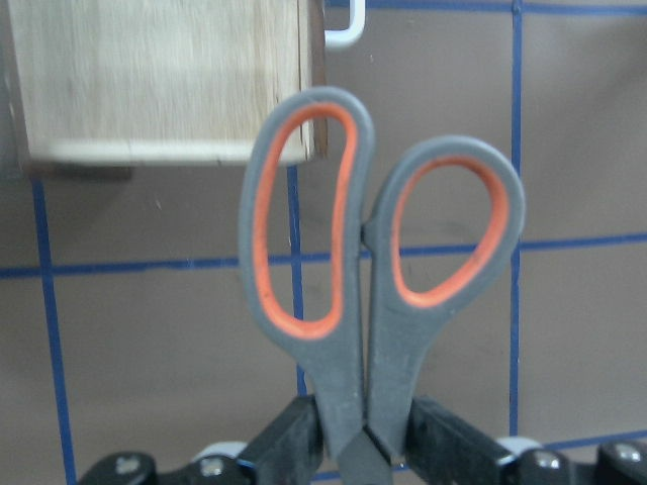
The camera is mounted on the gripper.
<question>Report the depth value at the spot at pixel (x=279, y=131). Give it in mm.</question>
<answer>Looks like 140mm.</answer>
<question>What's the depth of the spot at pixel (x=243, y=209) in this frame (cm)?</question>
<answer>Roughly 14.4cm from the viewpoint.</answer>
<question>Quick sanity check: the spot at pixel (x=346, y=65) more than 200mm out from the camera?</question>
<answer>yes</answer>
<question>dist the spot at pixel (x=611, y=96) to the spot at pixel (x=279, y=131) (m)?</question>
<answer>0.502m</answer>
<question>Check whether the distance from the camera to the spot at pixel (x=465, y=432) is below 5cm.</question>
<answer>no</answer>
